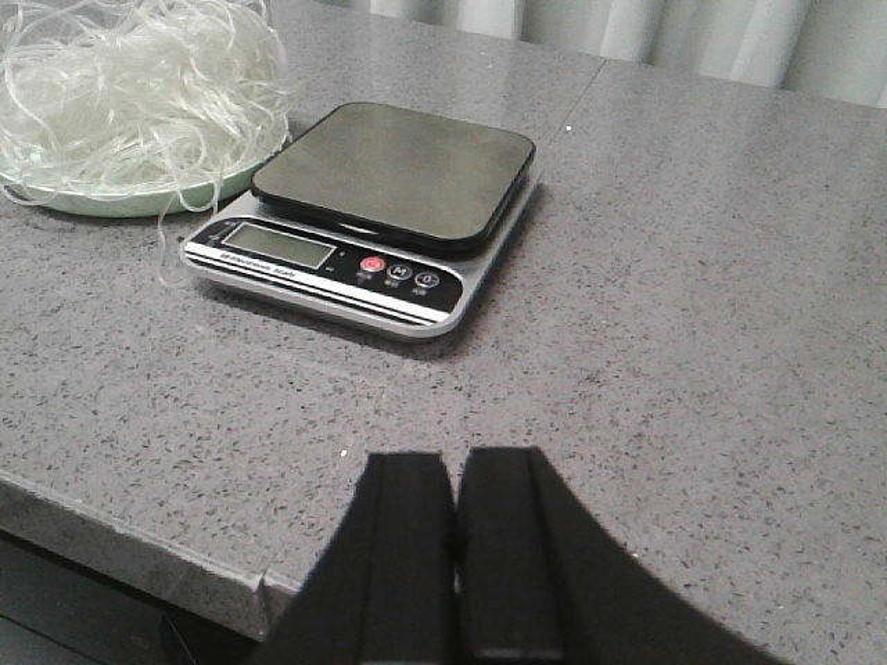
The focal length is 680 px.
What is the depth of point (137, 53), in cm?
40.4
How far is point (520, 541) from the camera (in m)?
0.09
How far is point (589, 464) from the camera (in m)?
0.28
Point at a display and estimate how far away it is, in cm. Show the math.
Pixel: (284, 247)
Edge pixels: (230, 232), (328, 258)
Size in pixels = sqrt((328 - 230)**2 + (258 - 232)**2) = 101 px
Physical size ~ 5.5 cm
Depth = focal length * physical size / size in pixels = 680 * 5.5 / 101 = 37.0 cm
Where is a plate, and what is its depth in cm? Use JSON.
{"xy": [96, 201], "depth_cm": 38.5}
